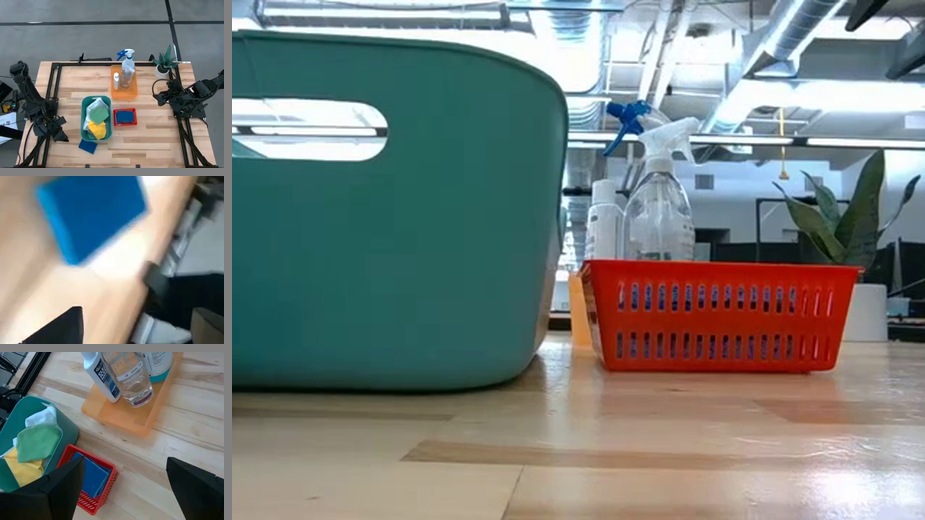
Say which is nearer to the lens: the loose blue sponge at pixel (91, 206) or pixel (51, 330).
Going with pixel (51, 330).
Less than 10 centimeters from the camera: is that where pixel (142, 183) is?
No.
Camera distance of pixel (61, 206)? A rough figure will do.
Pixel (61, 206) sits about 21 centimeters away.
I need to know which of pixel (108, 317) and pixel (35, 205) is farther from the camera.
My answer is pixel (108, 317).
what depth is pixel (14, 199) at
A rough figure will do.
Around 19 centimeters.
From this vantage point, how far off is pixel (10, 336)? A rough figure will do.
Close to 19 centimeters.
